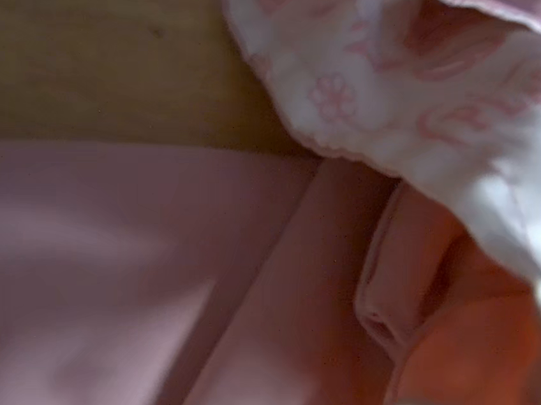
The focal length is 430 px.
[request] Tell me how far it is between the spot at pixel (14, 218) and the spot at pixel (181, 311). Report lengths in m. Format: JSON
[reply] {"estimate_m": 0.05}
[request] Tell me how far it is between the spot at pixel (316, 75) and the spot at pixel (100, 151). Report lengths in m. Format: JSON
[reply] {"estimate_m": 0.07}
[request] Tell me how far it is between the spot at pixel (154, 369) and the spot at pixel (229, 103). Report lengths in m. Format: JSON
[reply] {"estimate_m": 0.09}
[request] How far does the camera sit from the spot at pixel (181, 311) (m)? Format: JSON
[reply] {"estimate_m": 0.14}
